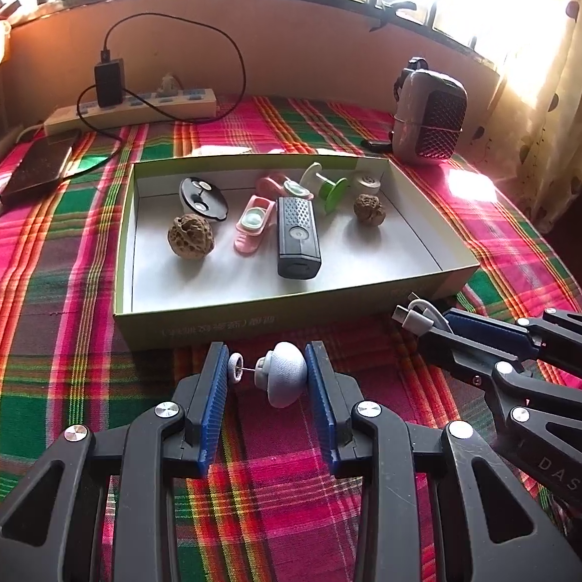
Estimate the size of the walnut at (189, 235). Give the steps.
Physical span ≈ 2.9 cm
Opposite edges: (187, 214), (193, 259)
Apparent span = √((193 − 187)² + (259 − 214)²) = 45 px
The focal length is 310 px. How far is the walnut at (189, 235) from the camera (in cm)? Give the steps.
Depth = focal length × physical span ÷ apparent span = 310 × 2.9 ÷ 45 = 20.0 cm
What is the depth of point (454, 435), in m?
0.061
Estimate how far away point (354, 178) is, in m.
0.274
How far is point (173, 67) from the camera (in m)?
0.421
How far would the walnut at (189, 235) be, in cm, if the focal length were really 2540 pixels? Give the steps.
Depth = focal length × physical span ÷ apparent span = 2540 × 2.9 ÷ 45 = 163.7 cm
